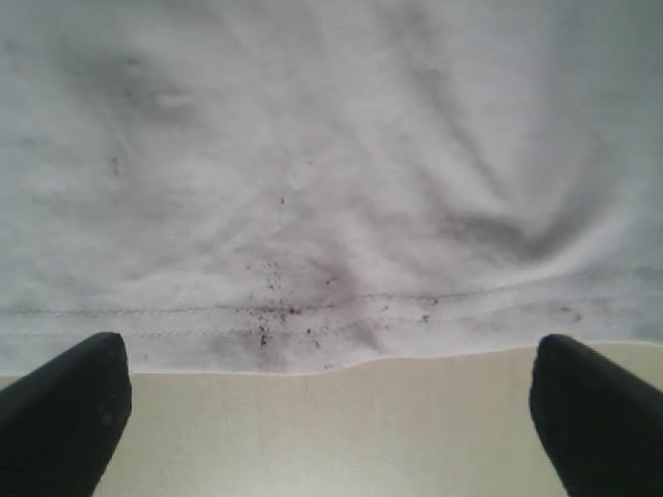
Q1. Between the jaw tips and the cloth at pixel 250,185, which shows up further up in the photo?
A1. The cloth at pixel 250,185 is further up in the photo.

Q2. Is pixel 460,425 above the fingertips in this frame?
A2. No.

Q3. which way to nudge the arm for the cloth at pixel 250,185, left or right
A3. Left, as far as I can tell.

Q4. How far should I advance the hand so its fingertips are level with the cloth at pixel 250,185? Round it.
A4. It's 3 centimetres.

